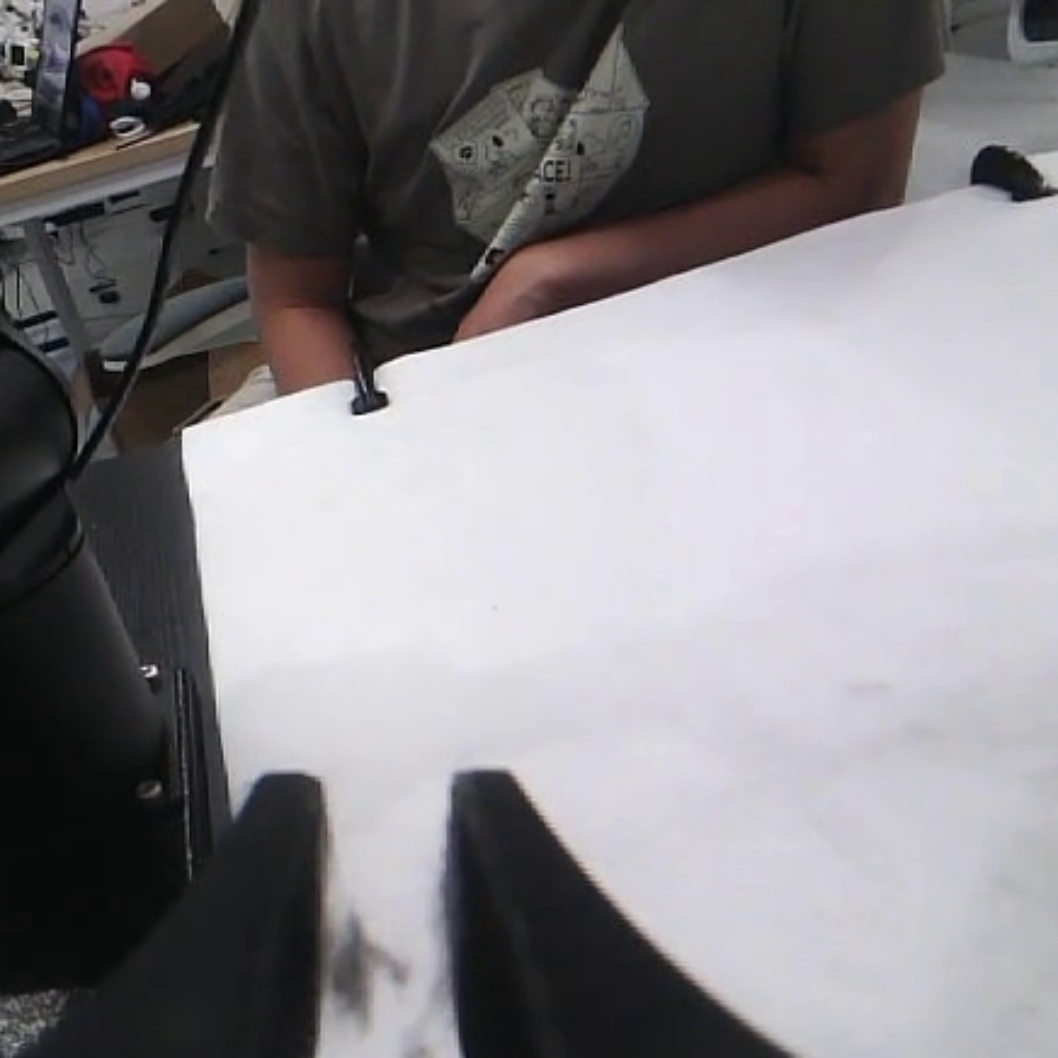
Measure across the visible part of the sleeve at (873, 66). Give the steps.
Actual size: about 8.9 cm
Endpoints: (789, 66), (942, 66)
Size in the image = 942 - 789 = 153 px
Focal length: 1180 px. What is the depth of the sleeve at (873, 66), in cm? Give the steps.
Distance from the camera = focal length * actual size / size in the image = 1180 * 8.9 / 153 = 68.6 cm
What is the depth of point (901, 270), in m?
0.655
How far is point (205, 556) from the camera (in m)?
0.570
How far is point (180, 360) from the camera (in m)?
1.434
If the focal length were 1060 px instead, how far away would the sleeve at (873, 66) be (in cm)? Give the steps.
Distance from the camera = focal length * actual size / size in the image = 1060 * 8.9 / 153 = 61.7 cm
